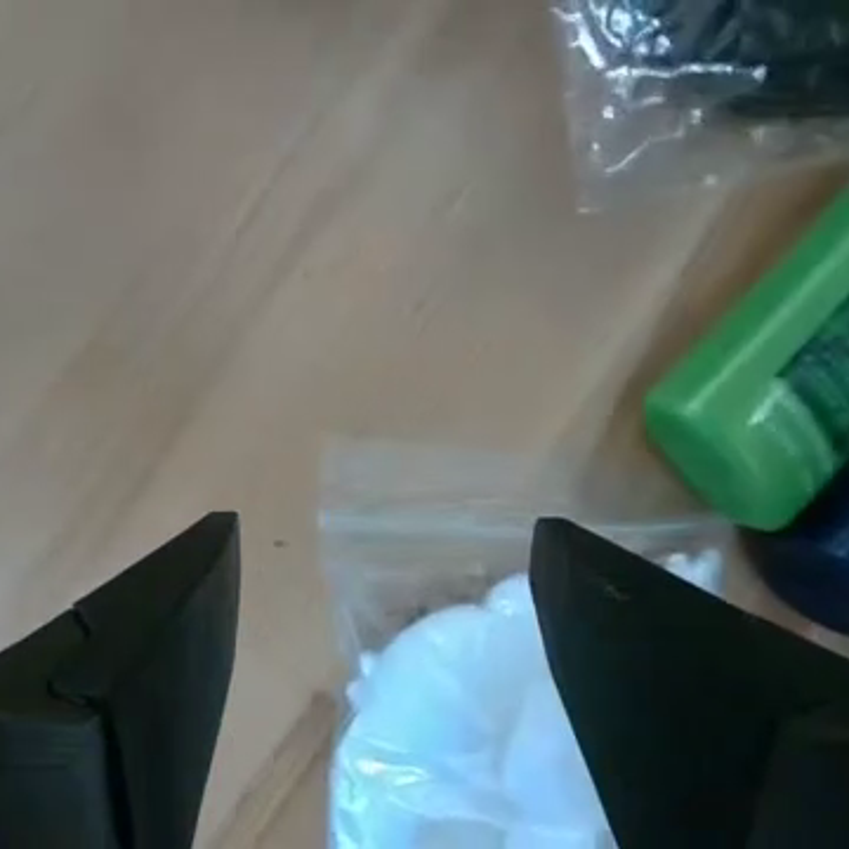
The lateral move that lines the hand up with the green bottle located at (786, 387) is 3.0 inches to the right.
Along the tool axis, the green bottle located at (786, 387) sits beyond the tool tip by 1.4 inches.
